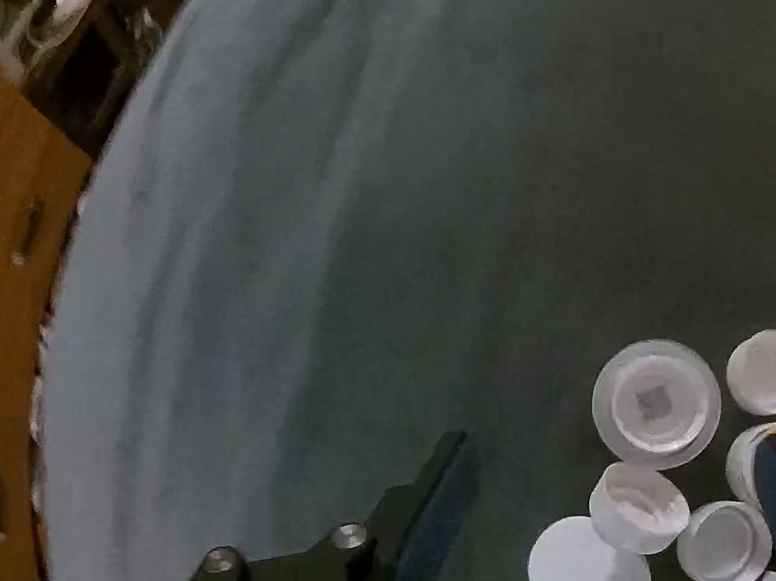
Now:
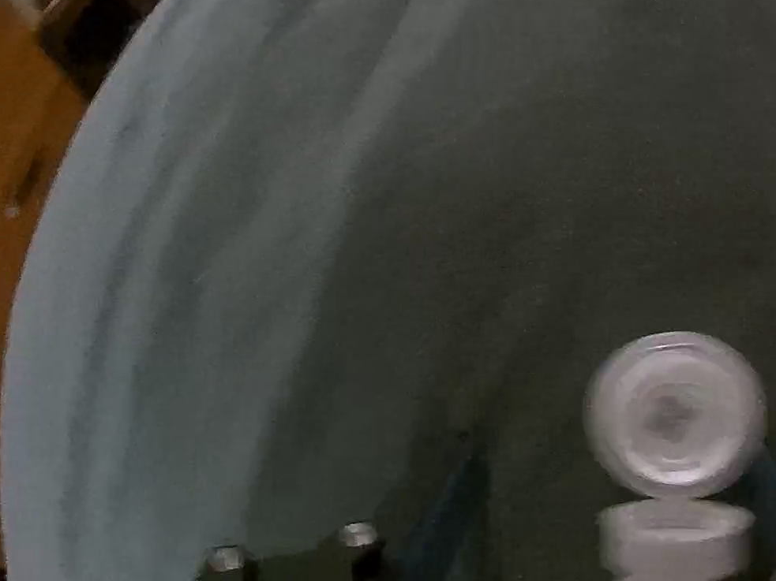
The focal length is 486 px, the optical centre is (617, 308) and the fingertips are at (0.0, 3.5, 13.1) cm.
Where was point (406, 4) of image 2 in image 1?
[364, 69]
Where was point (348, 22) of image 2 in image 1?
[318, 90]
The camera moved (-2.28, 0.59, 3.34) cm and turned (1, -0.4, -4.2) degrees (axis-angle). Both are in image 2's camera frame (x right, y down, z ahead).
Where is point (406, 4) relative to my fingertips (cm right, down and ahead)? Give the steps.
Same point in image 1: (364, 69)
Lens distortion: too large to triangulate
Depth ≈ 15.0 cm
Right of the camera ≈ -8.3 cm
Down from the camera ≈ -12.0 cm
Offset = (right, down, depth) - fingertips = (-8.3, -12.0, 15.0) - (0.0, 3.5, 13.1) = (-8.3, -15.5, 1.9) cm
Between the fingers? no
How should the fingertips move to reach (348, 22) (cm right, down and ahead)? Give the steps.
Same point in image 1: (318, 90)
Lens distortion: too large to triangulate
Depth ≈ 14.4 cm
Right of the camera ≈ -10.6 cm
Down from the camera ≈ -11.2 cm
Offset = (right, down, depth) - fingertips = (-10.6, -11.2, 14.4) - (0.0, 3.5, 13.1) = (-10.6, -14.7, 1.3) cm
Between the fingers? no
